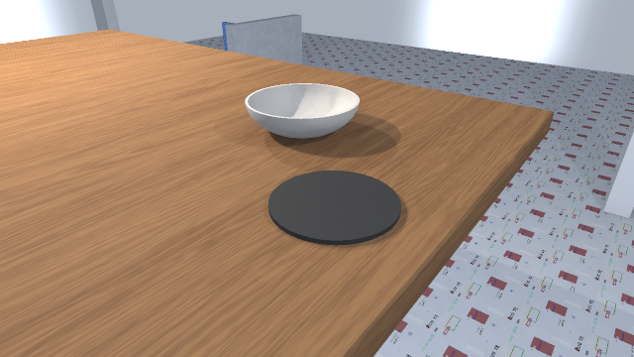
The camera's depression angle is 28°.
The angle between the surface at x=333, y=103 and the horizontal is 50°.
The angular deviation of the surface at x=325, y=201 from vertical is 90°.
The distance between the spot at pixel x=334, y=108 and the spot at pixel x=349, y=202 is 200 mm.
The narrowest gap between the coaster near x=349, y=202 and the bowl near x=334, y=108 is 58 mm.
